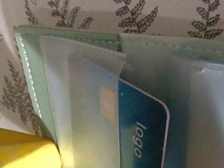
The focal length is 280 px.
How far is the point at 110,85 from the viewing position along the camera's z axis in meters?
0.092

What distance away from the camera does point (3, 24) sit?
0.513 ft

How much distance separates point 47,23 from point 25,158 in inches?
2.37

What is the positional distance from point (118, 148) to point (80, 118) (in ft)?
0.082

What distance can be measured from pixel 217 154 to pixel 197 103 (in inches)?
0.62

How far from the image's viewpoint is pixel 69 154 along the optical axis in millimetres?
133

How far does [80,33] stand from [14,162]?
2.32 inches

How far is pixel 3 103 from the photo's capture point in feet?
0.581

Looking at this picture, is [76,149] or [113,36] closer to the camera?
[113,36]

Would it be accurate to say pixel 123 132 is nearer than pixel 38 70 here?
Yes

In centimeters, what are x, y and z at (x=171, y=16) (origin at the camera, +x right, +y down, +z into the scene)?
(1.9, -2.1, 8.8)

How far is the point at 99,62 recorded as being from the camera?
3.84 inches

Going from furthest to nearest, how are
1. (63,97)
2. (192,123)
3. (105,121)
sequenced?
1. (63,97)
2. (105,121)
3. (192,123)

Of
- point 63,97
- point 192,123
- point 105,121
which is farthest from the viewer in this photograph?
point 63,97

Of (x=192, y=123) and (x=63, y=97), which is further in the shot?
(x=63, y=97)

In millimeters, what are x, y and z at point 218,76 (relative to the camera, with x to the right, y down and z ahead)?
(27, -2, 69)

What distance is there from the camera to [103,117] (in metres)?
0.101

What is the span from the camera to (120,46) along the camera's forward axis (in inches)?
3.78

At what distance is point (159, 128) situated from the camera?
3.02 inches

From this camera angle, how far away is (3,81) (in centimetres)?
17.1

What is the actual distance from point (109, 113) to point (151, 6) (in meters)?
0.038

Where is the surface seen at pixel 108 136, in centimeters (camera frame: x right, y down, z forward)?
(-0.1, 1.9, 10.2)
